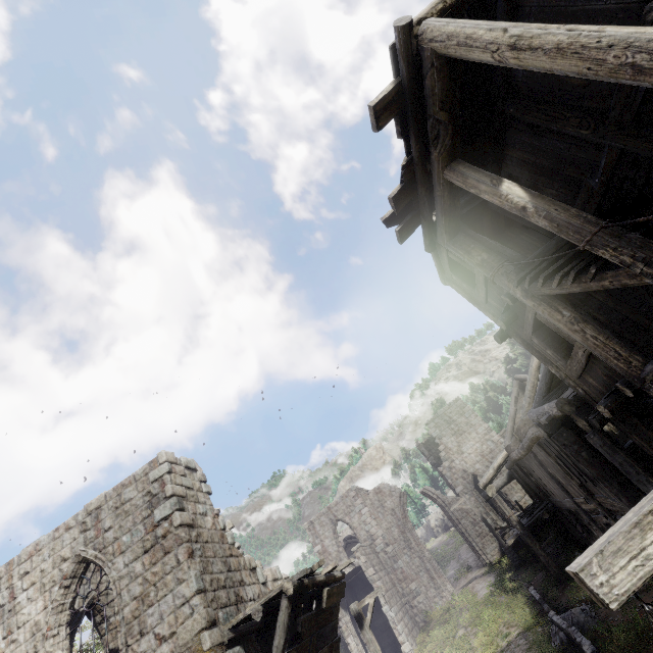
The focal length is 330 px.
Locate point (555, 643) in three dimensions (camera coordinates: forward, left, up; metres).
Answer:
(11.60, -8.14, -11.26)

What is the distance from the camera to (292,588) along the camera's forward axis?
794cm

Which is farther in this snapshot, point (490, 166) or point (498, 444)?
point (498, 444)

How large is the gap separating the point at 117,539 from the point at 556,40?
542 inches

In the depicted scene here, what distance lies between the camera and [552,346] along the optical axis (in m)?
7.80

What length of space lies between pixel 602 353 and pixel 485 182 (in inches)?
152

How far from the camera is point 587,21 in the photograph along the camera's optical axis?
509cm

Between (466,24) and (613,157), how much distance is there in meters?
3.77

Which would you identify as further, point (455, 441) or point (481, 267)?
point (455, 441)

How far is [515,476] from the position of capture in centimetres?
2117

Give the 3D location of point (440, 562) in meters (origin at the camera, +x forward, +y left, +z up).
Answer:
(37.94, -13.22, -27.45)

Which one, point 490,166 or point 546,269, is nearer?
point 546,269

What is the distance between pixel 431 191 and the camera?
26.3 feet

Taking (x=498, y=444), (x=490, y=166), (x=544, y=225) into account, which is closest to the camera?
(x=544, y=225)

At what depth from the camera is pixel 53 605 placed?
28.6 feet

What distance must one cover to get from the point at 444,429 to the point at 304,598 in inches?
963

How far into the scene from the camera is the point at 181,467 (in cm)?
1069

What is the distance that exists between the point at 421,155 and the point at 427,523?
8690 centimetres

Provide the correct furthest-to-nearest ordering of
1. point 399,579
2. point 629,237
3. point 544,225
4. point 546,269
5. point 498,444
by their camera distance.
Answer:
point 498,444, point 399,579, point 546,269, point 544,225, point 629,237

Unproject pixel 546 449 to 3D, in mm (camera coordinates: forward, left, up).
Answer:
(11570, -7792, -4357)

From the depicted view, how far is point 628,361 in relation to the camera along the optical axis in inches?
226

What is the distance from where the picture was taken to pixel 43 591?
9.09m

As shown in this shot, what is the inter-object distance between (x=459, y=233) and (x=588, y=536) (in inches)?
602
